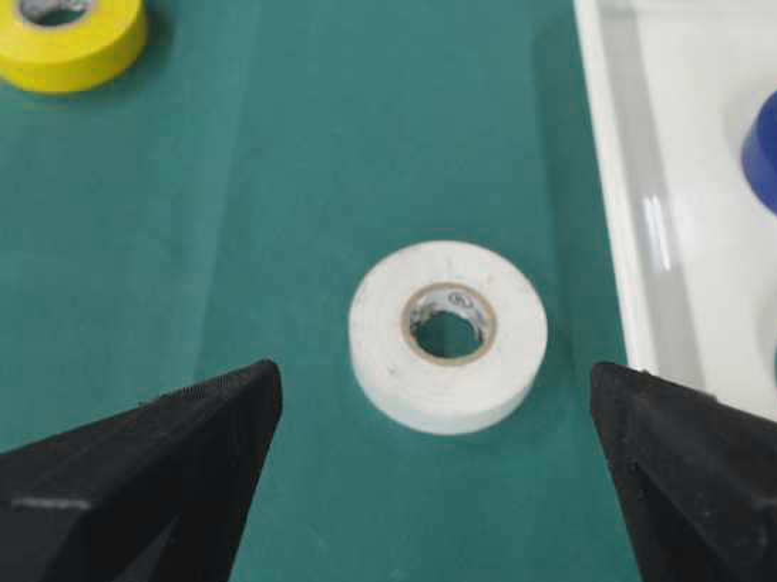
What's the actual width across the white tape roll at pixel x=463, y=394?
About 73 millimetres

